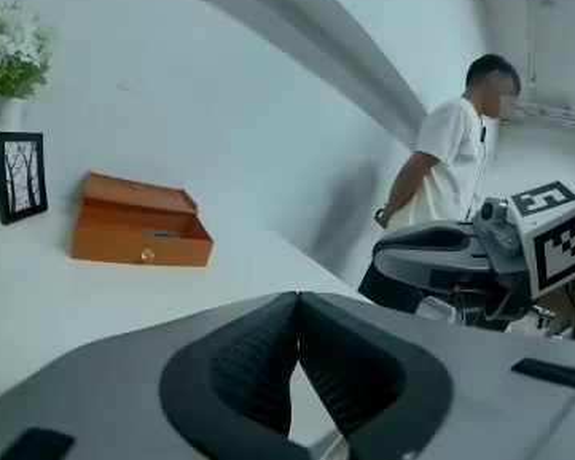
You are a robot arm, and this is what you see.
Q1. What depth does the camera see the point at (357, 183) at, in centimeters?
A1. approximately 134.2cm

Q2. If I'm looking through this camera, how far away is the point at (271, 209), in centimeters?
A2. approximately 101.3cm

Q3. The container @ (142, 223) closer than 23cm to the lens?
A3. nope

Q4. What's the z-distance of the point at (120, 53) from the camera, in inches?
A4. approximately 17.5in

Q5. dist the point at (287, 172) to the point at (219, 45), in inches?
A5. approximately 21.8in

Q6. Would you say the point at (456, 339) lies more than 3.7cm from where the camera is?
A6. yep

